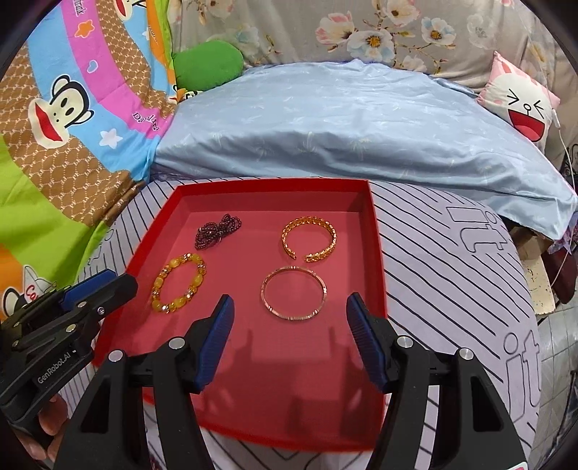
* **3D distance between the gold open cuff seen at 308,238 and pixel 283,157:** 8.0in
* **camera depth of the gold open cuff seen at 308,238:** 9.4in
* **the red tray seen at 375,253 depth value:** 6.9in
* **pixel 283,157 distance to camera:** 14.8in
* **sensor-to-pixel 422,105 distance:** 16.9in
* **closest to lens, pixel 276,322 or pixel 448,225:** Pixel 276,322
* **pixel 458,230 depth:** 8.6in
* **pixel 121,265 distance from lens:** 9.8in
